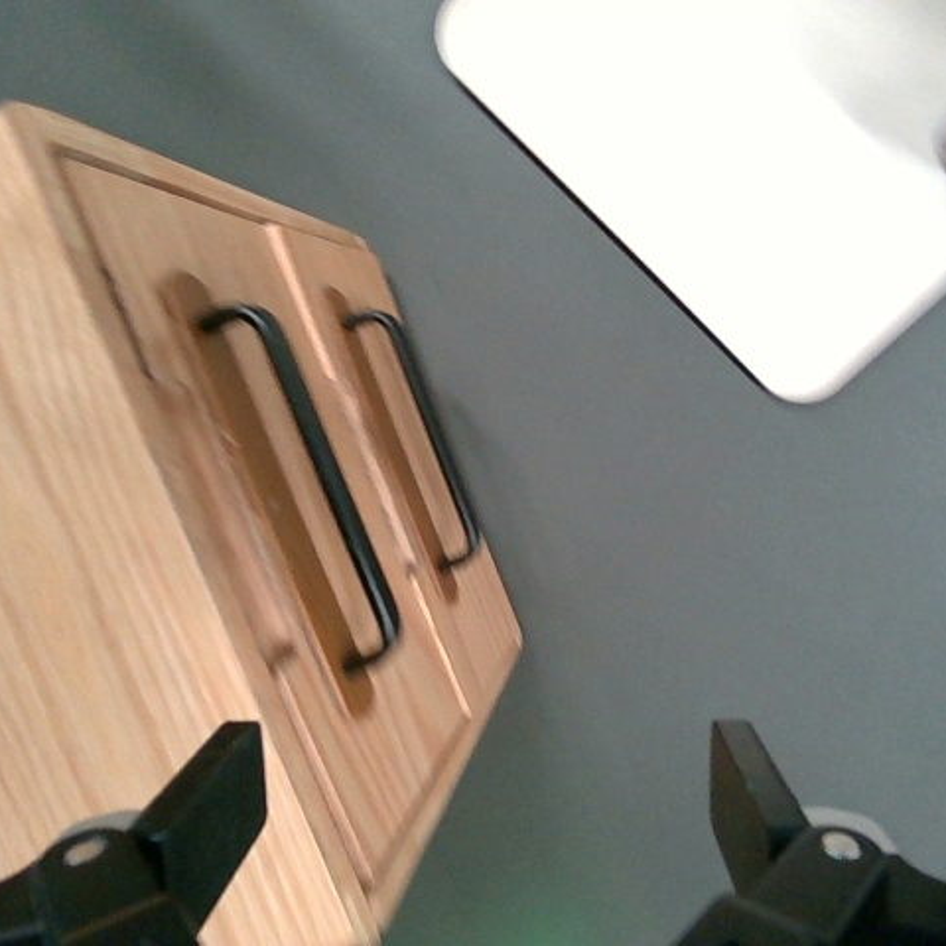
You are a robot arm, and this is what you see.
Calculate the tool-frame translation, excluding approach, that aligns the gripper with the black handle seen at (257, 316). Move 104 mm left and 97 mm up.
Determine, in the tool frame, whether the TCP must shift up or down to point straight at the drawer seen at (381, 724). Shift down.
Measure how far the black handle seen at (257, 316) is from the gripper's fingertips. 224 mm away.
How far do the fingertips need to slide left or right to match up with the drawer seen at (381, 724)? About 60 mm left.
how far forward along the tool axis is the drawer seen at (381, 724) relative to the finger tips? I'd say 191 mm.
